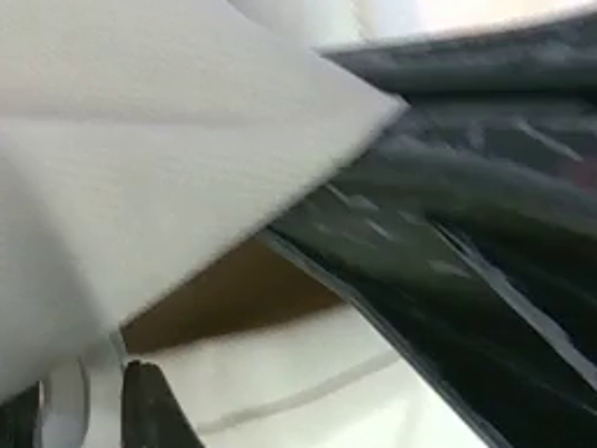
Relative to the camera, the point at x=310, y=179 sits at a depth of 0.11 m.
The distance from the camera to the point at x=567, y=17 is 0.11 m.
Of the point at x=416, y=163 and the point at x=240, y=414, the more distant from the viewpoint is the point at x=240, y=414.
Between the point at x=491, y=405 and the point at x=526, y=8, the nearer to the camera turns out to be the point at x=491, y=405.
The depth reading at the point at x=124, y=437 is 0.11 m.
